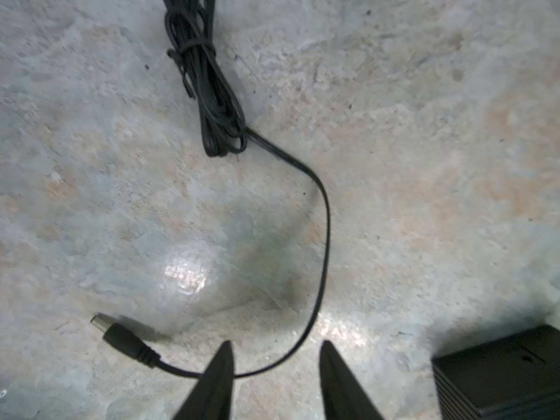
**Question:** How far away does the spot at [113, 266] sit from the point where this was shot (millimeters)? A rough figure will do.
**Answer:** 108 millimetres.

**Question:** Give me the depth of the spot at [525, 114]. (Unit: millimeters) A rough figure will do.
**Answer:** 115 millimetres.

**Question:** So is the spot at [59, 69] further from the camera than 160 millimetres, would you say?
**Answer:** No.

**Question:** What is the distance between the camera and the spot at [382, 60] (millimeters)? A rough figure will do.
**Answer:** 107 millimetres.

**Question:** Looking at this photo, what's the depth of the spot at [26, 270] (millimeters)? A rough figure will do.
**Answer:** 105 millimetres.

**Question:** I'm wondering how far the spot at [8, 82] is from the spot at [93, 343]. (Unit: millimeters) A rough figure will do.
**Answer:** 113 millimetres.

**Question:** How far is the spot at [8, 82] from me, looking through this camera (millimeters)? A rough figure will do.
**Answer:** 97 millimetres.

